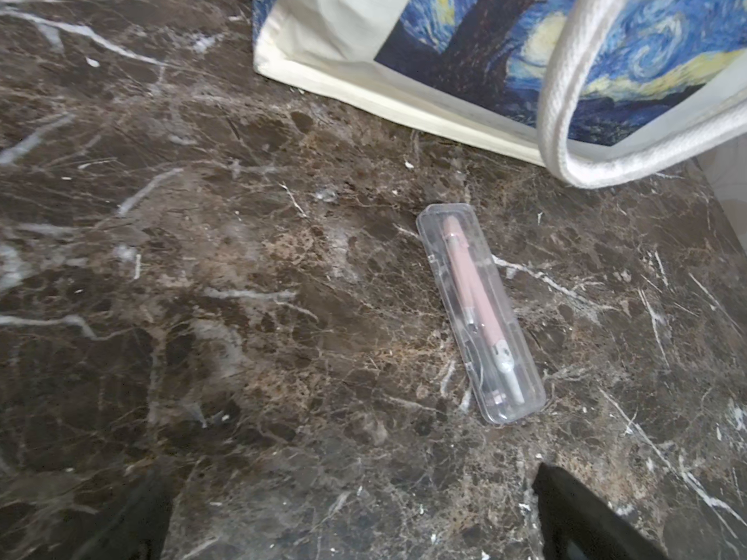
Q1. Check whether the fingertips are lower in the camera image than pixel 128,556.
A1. No.

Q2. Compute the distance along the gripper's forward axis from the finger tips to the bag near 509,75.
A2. Roughly 18.8 centimetres.

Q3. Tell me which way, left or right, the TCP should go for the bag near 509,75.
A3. That's right.

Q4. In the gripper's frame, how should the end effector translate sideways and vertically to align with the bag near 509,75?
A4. It's 9.6 centimetres to the right and 9.3 centimetres up in the gripper's frame.

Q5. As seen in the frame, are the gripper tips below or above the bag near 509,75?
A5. In the frame, the gripper tips are below the bag near 509,75.

